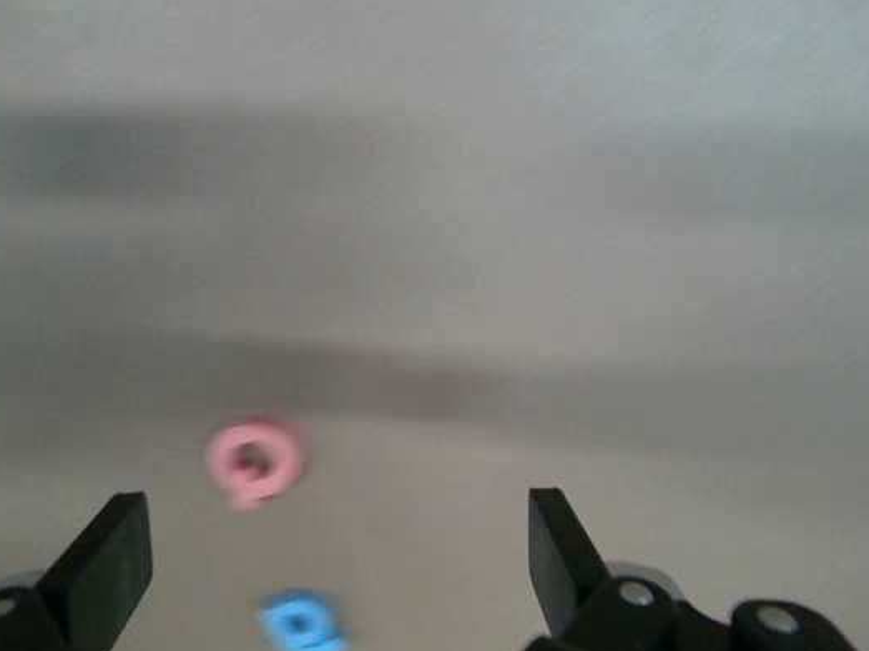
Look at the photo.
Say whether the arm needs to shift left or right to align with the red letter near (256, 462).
Left
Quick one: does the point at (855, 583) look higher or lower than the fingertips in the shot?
Lower
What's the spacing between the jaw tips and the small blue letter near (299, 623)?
14.7 centimetres
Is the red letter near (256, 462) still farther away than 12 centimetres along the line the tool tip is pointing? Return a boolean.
False
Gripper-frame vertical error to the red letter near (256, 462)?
2.9 centimetres down
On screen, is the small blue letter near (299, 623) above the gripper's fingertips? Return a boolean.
False
